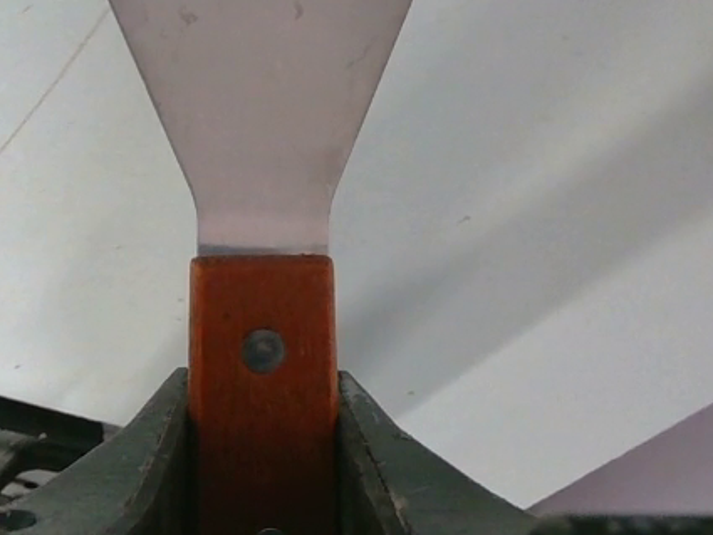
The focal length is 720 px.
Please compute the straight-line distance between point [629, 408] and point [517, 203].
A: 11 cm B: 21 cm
B

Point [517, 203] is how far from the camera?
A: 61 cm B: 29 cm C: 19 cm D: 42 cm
B

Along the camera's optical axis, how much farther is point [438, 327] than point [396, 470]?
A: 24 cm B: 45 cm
A

